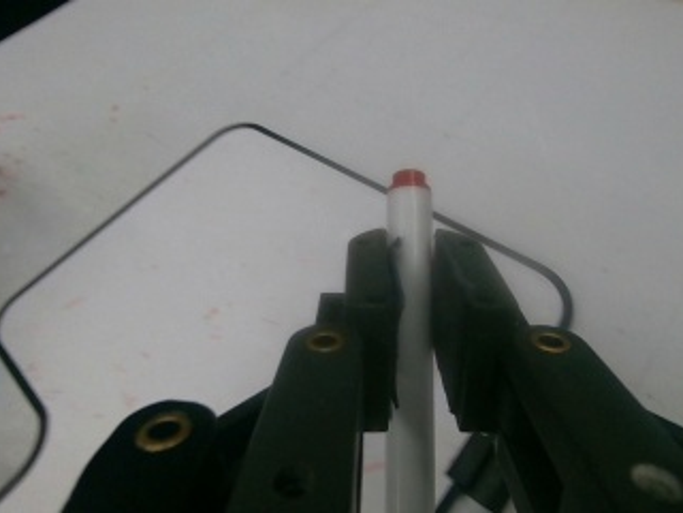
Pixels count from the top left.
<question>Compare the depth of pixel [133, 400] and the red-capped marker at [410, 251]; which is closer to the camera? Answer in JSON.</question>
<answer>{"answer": "red-capped marker at [410, 251]"}</answer>
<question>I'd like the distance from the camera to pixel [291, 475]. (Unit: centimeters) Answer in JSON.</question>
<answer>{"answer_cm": 5.0}</answer>
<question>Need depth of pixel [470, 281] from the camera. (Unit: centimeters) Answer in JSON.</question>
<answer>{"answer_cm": 8.0}</answer>
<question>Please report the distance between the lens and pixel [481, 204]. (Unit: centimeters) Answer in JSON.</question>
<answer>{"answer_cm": 19.9}</answer>
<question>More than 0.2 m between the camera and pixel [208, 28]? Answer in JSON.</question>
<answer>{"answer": true}</answer>
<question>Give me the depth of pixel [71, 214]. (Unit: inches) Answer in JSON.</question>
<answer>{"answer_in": 10.1}</answer>
